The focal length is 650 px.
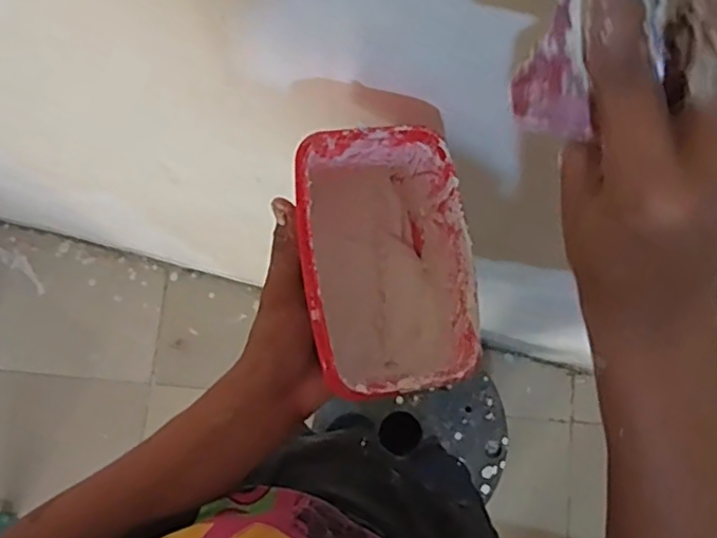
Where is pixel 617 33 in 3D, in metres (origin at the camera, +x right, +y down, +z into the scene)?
(0.082, -0.075, 0.202)

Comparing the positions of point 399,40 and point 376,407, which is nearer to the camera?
point 399,40

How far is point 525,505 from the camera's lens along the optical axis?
150.3 cm

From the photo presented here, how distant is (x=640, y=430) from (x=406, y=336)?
0.170 meters

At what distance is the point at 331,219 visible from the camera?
46.1 centimetres

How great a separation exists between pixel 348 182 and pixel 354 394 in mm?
159

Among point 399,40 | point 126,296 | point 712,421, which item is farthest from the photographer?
point 126,296

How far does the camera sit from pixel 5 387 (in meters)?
1.834

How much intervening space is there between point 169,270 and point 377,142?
63.76 inches

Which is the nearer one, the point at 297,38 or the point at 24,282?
the point at 297,38

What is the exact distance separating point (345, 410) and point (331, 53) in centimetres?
118.9

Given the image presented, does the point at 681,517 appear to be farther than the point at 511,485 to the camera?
No

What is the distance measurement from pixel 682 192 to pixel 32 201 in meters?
1.913

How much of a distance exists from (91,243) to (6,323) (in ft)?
1.032

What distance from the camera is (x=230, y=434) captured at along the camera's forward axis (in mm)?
429

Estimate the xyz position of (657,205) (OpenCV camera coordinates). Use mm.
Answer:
(96, -20, 206)

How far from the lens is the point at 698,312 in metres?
0.281

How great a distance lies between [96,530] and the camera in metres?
0.413

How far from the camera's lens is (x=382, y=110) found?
44.9 centimetres

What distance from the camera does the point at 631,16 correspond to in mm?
200

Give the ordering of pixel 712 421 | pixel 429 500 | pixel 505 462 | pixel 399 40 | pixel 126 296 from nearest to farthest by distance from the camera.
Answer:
pixel 712 421, pixel 399 40, pixel 429 500, pixel 505 462, pixel 126 296

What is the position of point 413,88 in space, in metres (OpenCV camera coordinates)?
(0.035, -0.114, 0.410)

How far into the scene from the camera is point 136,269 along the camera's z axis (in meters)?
1.921
